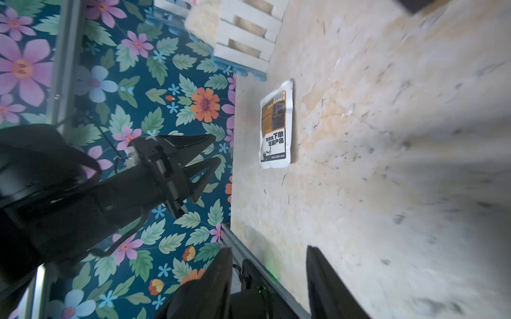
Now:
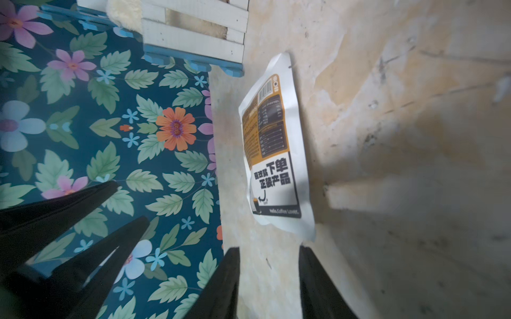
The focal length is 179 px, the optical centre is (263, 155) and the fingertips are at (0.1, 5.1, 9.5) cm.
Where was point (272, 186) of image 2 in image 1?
[275, 144]
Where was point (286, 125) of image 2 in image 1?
[285, 116]
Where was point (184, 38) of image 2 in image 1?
[236, 55]
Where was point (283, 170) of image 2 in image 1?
[281, 136]
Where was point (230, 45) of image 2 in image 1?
[261, 61]
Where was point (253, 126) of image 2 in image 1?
[269, 114]
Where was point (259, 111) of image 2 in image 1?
[273, 106]
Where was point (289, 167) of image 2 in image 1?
[284, 135]
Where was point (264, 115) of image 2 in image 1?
[276, 109]
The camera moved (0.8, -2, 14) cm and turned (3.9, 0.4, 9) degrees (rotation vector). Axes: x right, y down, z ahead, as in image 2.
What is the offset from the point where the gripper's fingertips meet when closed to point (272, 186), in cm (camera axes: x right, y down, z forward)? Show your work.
Match in image 1: (275, 144)
Lens distortion: small, but non-square pixels can throw off triangulation
Depth: about 13.7 cm
Right of the camera: about 0.7 cm
Down from the camera: about 2.2 cm
Offset = (right, down, depth) - fingertips = (0.7, 2.2, 13.7) - (0.1, 5.1, 9.5) = (0.6, -2.9, 4.2) cm
Between the fingers? no
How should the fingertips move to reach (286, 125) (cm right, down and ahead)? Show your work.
Match in image 1: (285, 116)
Lens distortion: small
With the camera's turn undone = (285, 116) rotated by (-3.9, -0.4, -9) degrees = (278, 126)
Disparity in x = 278 - 286 = -8 px, too small to triangulate
Depth: about 12.2 cm
Right of the camera = (x - centre x) * depth / focal length = (286 - 263) * 12.2 / 179 = 1.6 cm
Down from the camera = (y - centre y) * depth / focal length = (125 - 155) * 12.2 / 179 = -2.0 cm
Offset = (right, down, depth) - fingertips = (1.6, -2.0, 12.2) - (0.1, 5.1, 9.5) = (1.5, -7.1, 2.7) cm
Between the fingers? no
